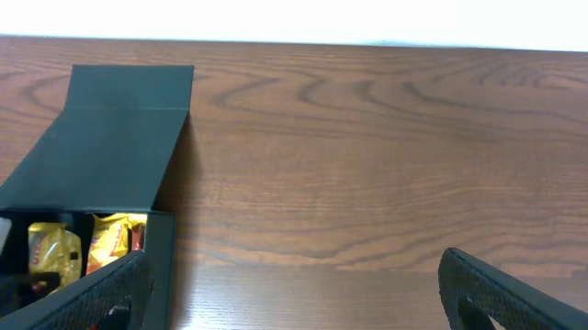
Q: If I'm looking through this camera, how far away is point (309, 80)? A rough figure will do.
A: 48 cm
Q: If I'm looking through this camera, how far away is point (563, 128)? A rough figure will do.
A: 45 cm
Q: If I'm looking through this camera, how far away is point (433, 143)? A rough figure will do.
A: 45 cm
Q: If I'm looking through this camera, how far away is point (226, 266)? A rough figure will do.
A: 42 cm
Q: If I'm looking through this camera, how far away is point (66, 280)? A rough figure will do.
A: 37 cm
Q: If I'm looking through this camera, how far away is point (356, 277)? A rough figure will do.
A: 41 cm
